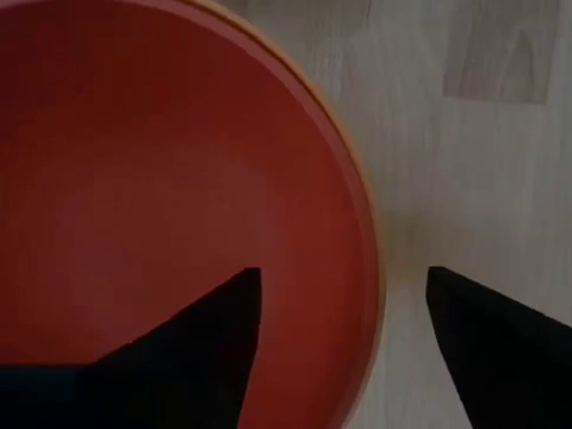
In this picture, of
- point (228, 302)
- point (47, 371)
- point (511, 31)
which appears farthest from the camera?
point (511, 31)

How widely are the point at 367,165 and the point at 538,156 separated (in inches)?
3.03

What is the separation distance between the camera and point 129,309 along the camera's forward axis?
0.603 ft

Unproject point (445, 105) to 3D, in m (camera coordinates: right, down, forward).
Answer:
(0.071, -0.049, 0.169)

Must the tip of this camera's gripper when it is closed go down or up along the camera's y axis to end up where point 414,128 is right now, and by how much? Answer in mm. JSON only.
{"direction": "up", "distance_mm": 59}

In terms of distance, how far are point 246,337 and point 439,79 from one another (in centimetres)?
14.2

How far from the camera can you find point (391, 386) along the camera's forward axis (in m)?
0.177

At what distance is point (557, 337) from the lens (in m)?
0.063

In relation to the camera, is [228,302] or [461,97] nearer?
[228,302]

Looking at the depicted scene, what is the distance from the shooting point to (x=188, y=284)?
0.577 feet

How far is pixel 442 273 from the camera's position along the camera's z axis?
0.098m

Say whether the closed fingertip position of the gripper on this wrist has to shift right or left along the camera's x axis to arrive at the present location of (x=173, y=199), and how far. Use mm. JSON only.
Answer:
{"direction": "left", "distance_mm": 65}

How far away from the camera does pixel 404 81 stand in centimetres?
17.0

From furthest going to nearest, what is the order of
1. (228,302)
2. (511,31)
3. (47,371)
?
(511,31), (228,302), (47,371)

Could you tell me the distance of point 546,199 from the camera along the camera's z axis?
16.7 centimetres

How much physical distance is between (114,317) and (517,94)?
211mm

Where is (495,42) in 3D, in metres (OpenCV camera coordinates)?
(0.093, -0.077, 0.166)

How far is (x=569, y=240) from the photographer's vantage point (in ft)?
0.549

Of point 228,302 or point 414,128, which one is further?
point 414,128

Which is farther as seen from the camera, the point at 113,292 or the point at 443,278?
the point at 113,292

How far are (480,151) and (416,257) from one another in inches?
2.20

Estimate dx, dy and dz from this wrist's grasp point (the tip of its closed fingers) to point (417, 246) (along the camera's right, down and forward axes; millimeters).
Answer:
(44, -6, 65)

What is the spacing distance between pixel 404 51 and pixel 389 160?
0.160 feet

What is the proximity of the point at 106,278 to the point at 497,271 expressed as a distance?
180mm

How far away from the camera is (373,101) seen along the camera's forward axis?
0.563 ft

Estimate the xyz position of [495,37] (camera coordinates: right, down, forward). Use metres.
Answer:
(0.093, -0.079, 0.166)

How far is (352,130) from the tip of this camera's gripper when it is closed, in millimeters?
88
